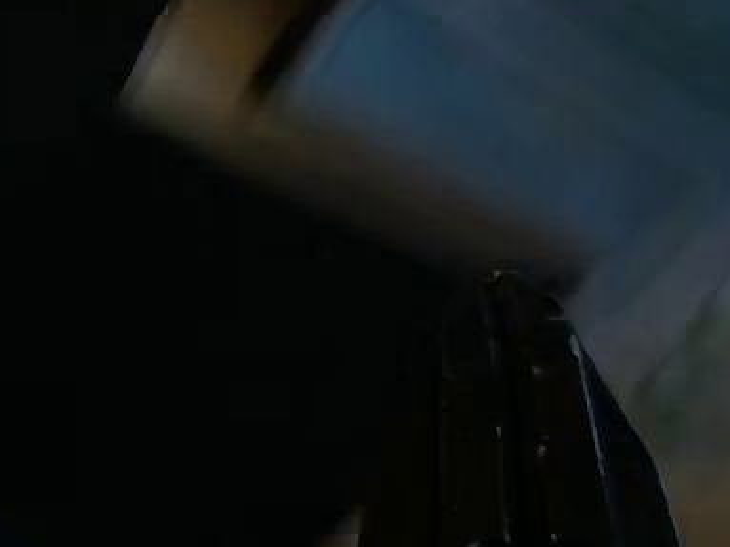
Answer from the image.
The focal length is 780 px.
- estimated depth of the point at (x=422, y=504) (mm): 71
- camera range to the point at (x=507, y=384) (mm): 81
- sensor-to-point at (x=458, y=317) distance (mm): 96
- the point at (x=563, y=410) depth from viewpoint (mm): 74
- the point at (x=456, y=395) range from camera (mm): 80
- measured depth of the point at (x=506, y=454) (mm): 73
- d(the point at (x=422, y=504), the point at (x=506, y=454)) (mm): 9
